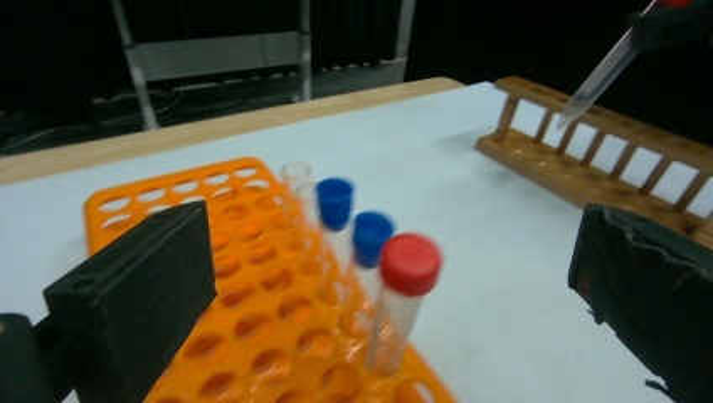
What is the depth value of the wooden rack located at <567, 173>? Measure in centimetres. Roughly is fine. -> 38 cm.
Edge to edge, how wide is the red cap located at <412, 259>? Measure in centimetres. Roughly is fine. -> 2 cm.
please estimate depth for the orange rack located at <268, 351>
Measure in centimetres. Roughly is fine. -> 17 cm.
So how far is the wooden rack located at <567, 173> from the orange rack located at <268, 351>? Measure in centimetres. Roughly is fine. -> 35 cm.
